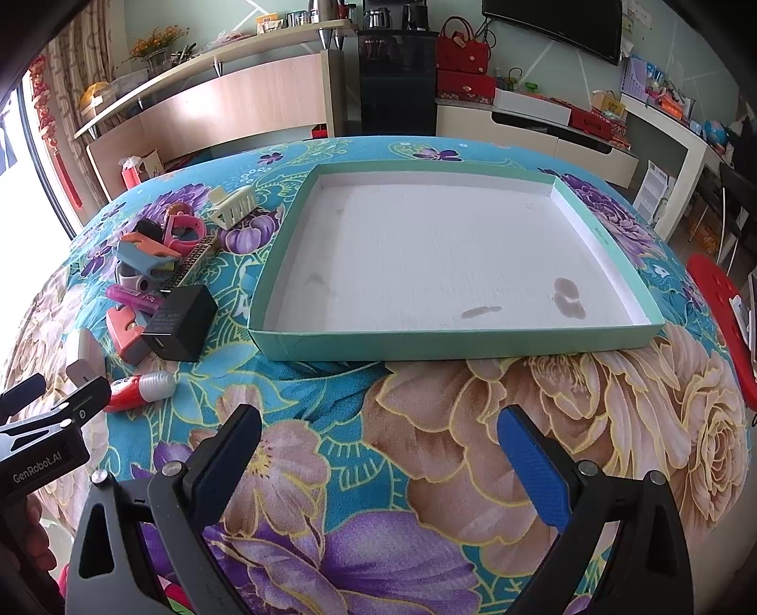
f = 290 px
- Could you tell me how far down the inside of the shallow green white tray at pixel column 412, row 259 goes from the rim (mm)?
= 26
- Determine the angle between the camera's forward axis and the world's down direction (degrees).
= 41
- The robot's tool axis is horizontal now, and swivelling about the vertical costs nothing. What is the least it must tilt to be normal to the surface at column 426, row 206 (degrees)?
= 89
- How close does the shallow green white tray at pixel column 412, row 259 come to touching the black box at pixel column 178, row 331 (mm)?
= 43
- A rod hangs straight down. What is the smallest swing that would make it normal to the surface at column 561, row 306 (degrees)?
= 0
